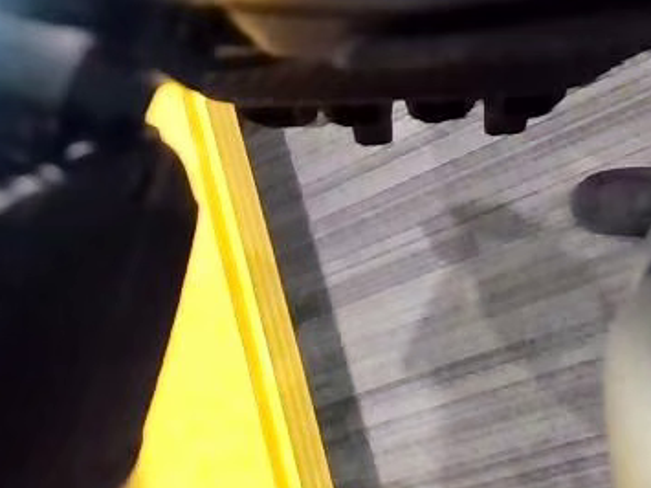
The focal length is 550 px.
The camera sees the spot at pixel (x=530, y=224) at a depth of 0.60 metres.
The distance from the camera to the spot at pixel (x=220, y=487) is 0.53 metres.
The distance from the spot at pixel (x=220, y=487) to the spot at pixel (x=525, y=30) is 0.55 metres.
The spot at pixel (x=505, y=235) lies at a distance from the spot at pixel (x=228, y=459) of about 0.37 metres.
